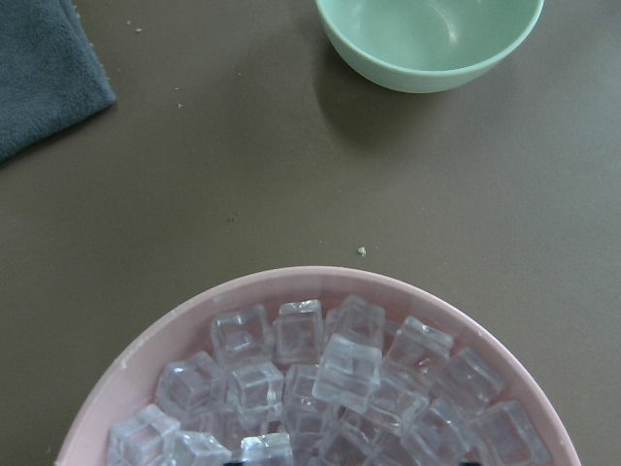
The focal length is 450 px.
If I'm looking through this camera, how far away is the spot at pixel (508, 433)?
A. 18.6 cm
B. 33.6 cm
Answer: A
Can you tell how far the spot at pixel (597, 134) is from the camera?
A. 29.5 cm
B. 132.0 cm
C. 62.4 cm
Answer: A
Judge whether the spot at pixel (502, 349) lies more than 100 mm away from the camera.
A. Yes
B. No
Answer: A
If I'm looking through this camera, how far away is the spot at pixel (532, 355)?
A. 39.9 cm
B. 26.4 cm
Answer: B
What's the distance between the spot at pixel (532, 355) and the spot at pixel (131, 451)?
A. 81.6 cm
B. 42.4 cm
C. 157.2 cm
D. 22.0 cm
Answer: D
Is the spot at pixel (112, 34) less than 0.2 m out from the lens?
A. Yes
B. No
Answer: B
